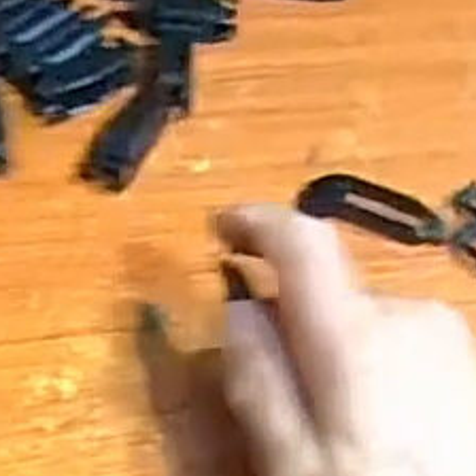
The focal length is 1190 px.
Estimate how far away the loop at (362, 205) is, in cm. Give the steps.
Edge pixels: (300, 188), (448, 233)
True span ≈ 5.9 cm
Span in pixels = √((448 - 300)² + (233 - 188)²) = 155 px
Distance from the camera = focal length × true span / span in pixels = 1190 × 5.9 / 155 = 45.3 cm
